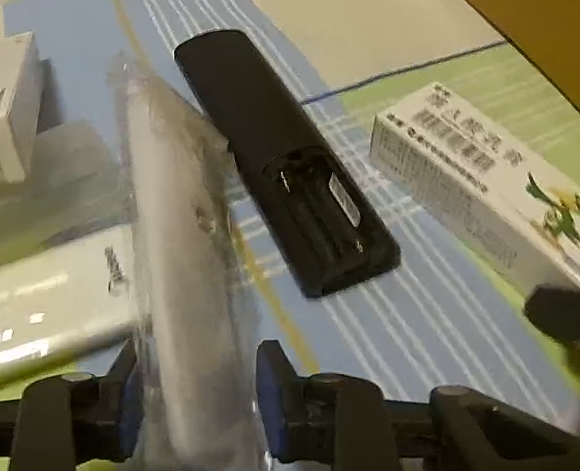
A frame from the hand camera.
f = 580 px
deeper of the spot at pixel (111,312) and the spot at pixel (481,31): the spot at pixel (481,31)
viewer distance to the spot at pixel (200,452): 124 mm
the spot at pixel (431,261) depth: 209 mm
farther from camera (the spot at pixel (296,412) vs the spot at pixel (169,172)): the spot at pixel (169,172)
